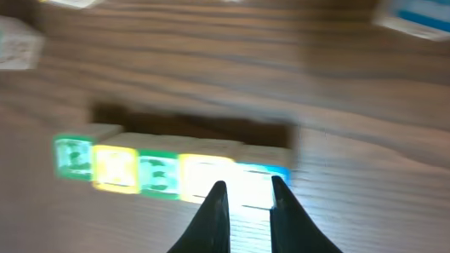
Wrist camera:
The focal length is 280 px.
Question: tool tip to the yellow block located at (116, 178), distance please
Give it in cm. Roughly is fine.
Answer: 11cm

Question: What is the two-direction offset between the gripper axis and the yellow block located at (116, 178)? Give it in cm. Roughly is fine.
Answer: left 8cm, down 5cm

